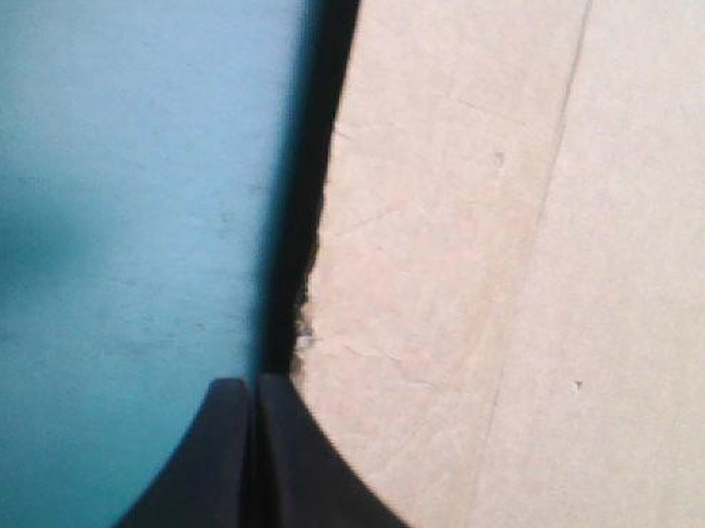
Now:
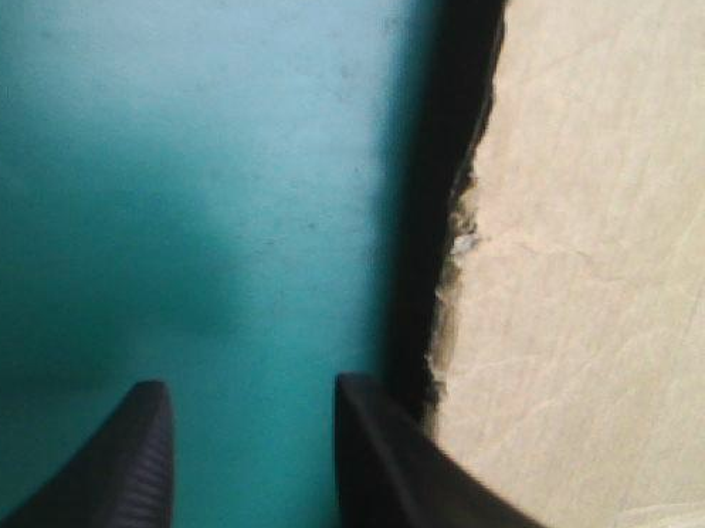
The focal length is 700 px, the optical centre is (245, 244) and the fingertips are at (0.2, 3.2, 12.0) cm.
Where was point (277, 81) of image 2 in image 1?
[177, 221]
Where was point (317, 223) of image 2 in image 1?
[204, 323]
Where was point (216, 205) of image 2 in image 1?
[130, 304]
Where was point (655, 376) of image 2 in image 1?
[464, 467]
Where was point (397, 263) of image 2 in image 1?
[261, 356]
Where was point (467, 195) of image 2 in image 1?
[305, 307]
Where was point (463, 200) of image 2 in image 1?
[302, 311]
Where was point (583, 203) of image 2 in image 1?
[391, 322]
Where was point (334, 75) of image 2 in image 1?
[216, 220]
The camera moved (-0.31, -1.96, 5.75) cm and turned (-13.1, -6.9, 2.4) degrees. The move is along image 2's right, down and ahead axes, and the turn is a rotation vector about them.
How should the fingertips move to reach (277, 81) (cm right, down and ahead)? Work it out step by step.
Match in image 1: (177, 221)
Lens distortion: small
Corrected for the turn = (177, 221) rotated by (13.1, 6.9, -2.4) degrees = (257, 58)
Disparity in y = 58 - 81 = -23 px
Pixels from centre = 58 - 244 = -186 px
Depth = (focal length * move down - pixels from centre * move ahead) / disparity = (700 * (-1.96) - (-186) * 5.75) / (-23) = (-1372 - (-1069.5)) / (-23) = -302.5 / (-23) = 13.2 cm
Right of the camera = (x - centre x) * depth / focal length = (277 - 245) * 13.2 / 700 = 0.6 cm
Down from the camera = (y - centre y) * depth / focal length = (81 - 244) * 13.2 / 700 = -3.1 cm
Offset = (right, down, depth) - fingertips = (0.6, -3.1, 13.2) - (0.2, 3.2, 12.0) = (0.4, -6.3, 1.2) cm
Between the fingers? no
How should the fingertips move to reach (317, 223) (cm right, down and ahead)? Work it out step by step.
Match in image 1: (204, 323)
Lens distortion: small
Corrected for the turn = (204, 323) rotated by (13.1, 6.9, -2.4) degrees = (289, 162)
Disparity in y = 162 - 223 = -61 px
Pixels from centre = 162 - 244 = -82 px
Depth = (focal length * move down - pixels from centre * move ahead) / disparity = (700 * (-1.96) - (-82) * 5.75) / (-61) = (-1372 - (-471.5)) / (-61) = -900.5 / (-61) = 14.8 cm
Right of the camera = (x - centre x) * depth / focal length = (317 - 245) * 14.8 / 700 = 1.5 cm
Down from the camera = (y - centre y) * depth / focal length = (223 - 244) * 14.8 / 700 = -0.4 cm
Offset = (right, down, depth) - fingertips = (1.5, -0.4, 14.8) - (0.2, 3.2, 12.0) = (1.3, -3.6, 2.8) cm
Between the fingers? no
